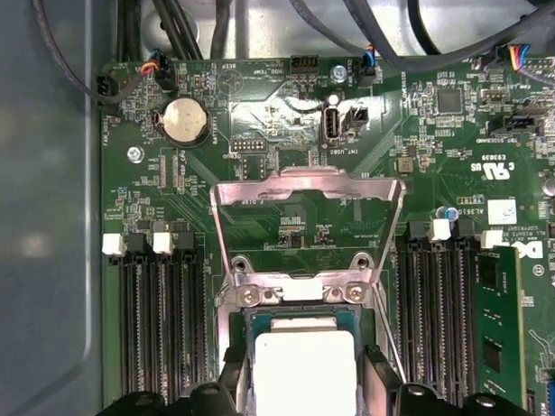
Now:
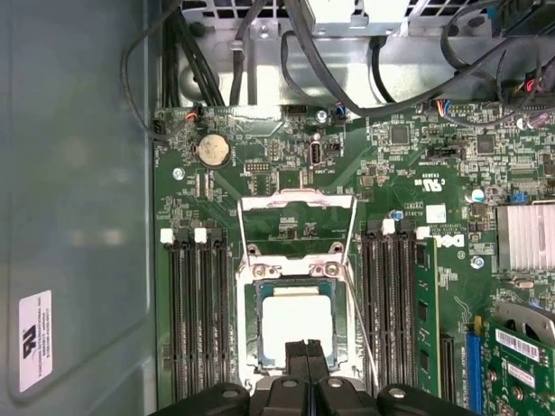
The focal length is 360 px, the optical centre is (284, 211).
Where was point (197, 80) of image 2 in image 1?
[165, 28]
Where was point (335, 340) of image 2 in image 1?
[360, 395]
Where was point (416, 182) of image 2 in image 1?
[473, 167]
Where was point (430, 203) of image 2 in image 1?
[494, 197]
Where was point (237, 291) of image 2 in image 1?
[219, 323]
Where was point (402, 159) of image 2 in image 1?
[454, 134]
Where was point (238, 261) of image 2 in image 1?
[220, 280]
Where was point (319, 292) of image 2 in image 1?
[338, 326]
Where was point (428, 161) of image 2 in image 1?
[489, 137]
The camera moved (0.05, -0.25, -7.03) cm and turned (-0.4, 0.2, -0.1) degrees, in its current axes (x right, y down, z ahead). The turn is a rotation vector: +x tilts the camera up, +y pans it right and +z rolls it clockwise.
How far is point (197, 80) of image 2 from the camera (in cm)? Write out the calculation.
Same point in image 1: (165, 28)
Lens distortion: small
With the camera's turn undone = (165, 28) rotated by (0.4, -0.2, 0.1) degrees = (163, 24)
Disparity in y = 24 − 80 = -56 px
Pixels from centre = 24 − 211 = -187 px
Depth = (focal length × move down − pixels from centre × move ahead) ÷ disparity = (360 × (-0.25) − (-187) × (-7.03)) ÷ (-56) = (-90 − 1314.61) ÷ (-56) = -1404.61 ÷ (-56) = 25.1 cm
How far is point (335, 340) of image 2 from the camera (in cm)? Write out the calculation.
Same point in image 1: (360, 395)
Lens distortion: small
With the camera's turn undone = (360, 395) rotated by (0.4, -0.2, 0.1) degrees = (358, 392)
Disparity in y = 392 − 340 = 52 px
Pixels from centre = 392 − 211 = 181 px
Depth = (focal length × move down − pixels from centre × move ahead) ÷ disparity = (360 × (-0.25) − 181 × (-7.03)) ÷ 52 = (-90 − (-1272.43)) ÷ 52 = 1182.43 ÷ 52 = 22.7 cm
